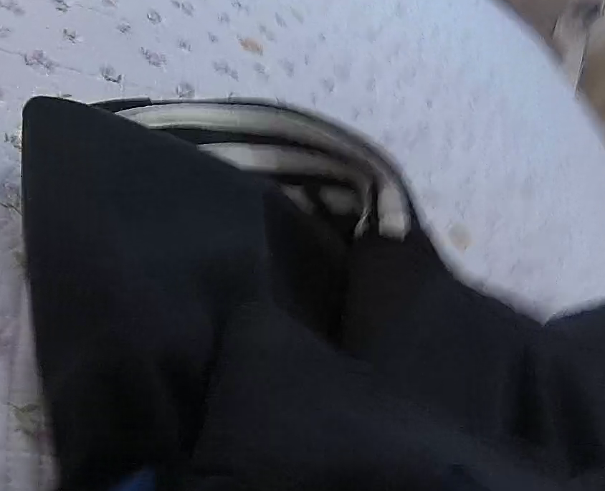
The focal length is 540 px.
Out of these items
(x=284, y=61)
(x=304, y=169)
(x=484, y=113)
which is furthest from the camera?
(x=484, y=113)

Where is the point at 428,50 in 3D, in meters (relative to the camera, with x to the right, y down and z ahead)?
(0.160, -0.258, 0.659)

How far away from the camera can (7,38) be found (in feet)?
0.804

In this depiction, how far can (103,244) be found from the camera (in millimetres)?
148

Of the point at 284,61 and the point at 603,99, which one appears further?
the point at 603,99

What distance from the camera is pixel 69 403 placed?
5.05 inches

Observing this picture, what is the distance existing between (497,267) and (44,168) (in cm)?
34.6

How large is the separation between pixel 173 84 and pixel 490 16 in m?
1.169

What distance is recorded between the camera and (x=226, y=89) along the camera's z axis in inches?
13.02

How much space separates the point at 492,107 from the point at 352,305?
0.588 m

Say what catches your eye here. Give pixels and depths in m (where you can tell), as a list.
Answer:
- grey-and-white striped waistband (304, 141): 0.237 m
- dark navy garment (276, 350)

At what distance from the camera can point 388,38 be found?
0.588 m

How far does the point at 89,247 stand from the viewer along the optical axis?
0.147 m

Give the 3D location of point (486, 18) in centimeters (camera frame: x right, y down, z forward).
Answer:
(42.2, -54.7, 114.1)

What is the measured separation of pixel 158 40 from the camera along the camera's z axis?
32.3cm

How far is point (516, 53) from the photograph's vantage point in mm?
1111

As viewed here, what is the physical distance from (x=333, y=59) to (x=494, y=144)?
24.1cm

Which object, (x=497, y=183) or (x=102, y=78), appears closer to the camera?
(x=102, y=78)
